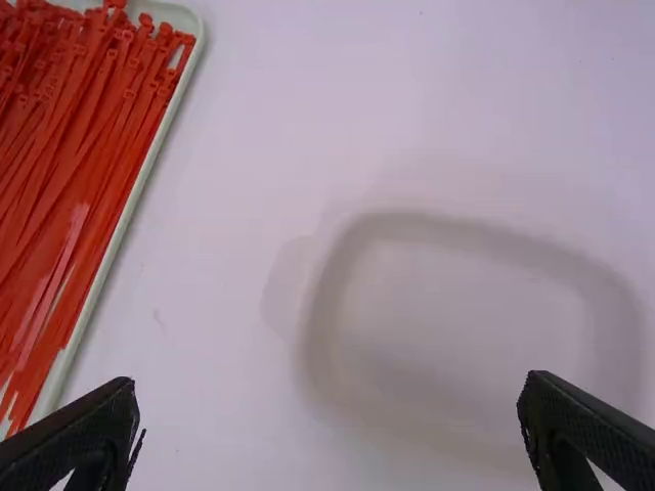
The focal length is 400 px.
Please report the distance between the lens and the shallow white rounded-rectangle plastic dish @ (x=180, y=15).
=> ~342 mm.
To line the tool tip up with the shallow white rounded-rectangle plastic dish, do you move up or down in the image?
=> Up.
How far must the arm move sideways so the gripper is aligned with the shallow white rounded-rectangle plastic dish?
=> Left: 130 mm.
